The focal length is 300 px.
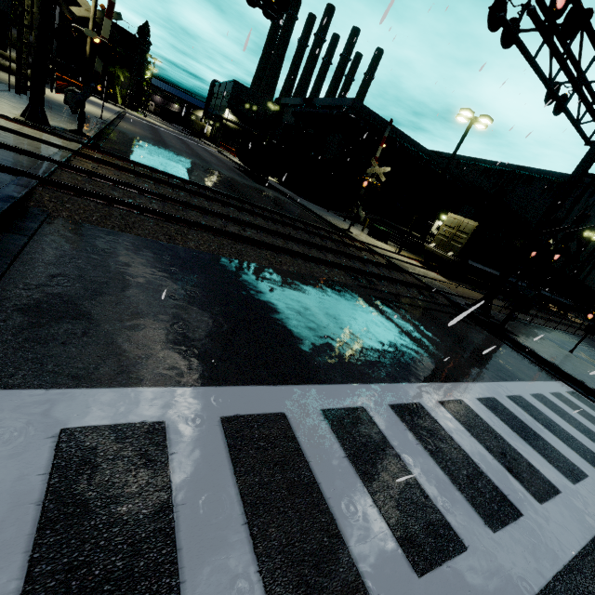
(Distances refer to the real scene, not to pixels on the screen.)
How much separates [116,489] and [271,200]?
22098mm

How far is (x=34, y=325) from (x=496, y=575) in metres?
5.53

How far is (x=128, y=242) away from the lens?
6.27 meters

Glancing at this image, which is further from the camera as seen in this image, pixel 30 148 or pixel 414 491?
pixel 30 148

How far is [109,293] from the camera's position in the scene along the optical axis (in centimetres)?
445

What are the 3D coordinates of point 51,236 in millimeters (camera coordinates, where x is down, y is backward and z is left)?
(-1069, -5223, 4317)

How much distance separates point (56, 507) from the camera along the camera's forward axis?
2.07 meters

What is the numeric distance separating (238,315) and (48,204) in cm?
464

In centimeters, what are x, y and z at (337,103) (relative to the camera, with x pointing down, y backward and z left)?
(-2049, -3145, -418)

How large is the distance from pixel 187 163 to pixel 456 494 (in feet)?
80.1

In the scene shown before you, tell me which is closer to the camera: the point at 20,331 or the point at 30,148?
the point at 20,331

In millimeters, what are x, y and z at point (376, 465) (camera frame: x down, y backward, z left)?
(2020, -3582, -957)

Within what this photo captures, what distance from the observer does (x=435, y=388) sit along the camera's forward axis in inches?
236

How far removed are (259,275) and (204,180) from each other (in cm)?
1291

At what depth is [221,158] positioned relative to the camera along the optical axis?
141ft

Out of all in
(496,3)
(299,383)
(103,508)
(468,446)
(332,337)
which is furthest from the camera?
(496,3)

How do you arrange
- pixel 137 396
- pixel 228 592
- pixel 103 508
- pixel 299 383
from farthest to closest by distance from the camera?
pixel 299 383
pixel 137 396
pixel 103 508
pixel 228 592

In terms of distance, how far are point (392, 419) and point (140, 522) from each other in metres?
3.48

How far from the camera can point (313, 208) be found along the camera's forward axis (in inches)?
1093

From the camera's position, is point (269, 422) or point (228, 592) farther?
point (269, 422)

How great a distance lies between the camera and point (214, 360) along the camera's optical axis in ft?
13.4

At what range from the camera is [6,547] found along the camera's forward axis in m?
1.82

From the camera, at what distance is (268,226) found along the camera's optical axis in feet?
43.5
